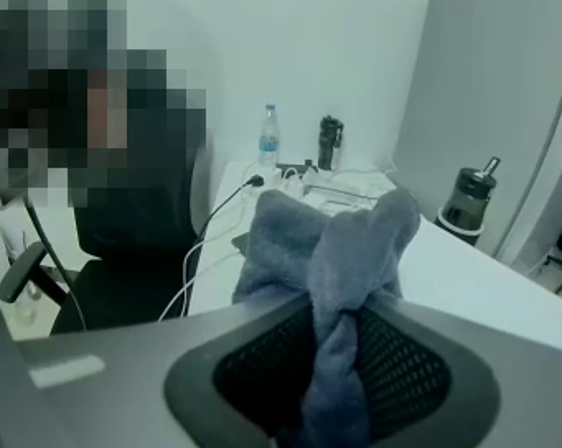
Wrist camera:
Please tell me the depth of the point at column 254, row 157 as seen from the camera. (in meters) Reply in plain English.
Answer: The depth at the point at column 254, row 157 is 0.928 metres.
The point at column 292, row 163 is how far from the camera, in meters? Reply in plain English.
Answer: From where the picture was taken, the point at column 292, row 163 is about 0.945 metres away.
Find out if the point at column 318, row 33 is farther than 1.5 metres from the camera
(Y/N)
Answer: N
